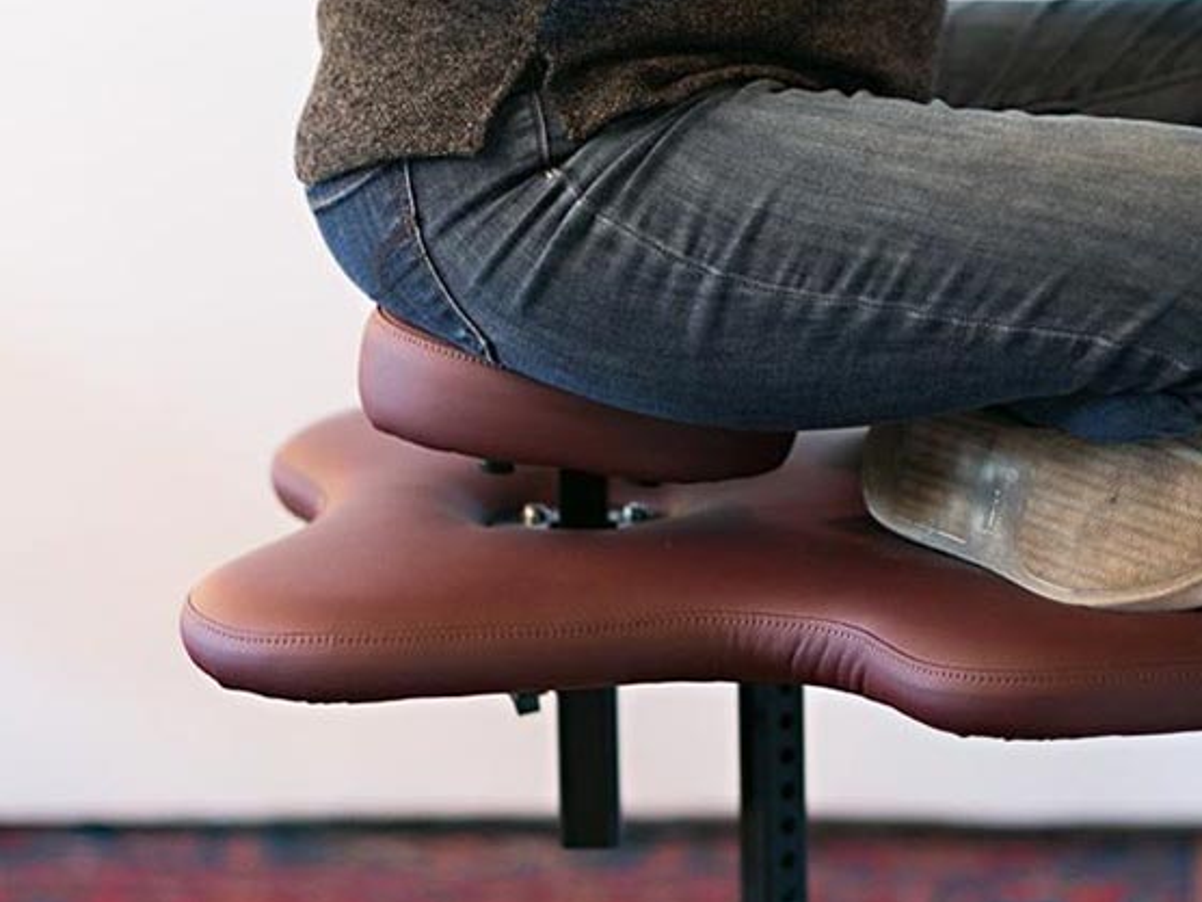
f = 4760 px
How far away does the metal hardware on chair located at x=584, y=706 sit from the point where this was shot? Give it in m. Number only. 2.87
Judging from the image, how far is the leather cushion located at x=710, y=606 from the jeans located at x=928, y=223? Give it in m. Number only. 0.25
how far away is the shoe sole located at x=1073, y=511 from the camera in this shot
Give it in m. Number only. 2.70
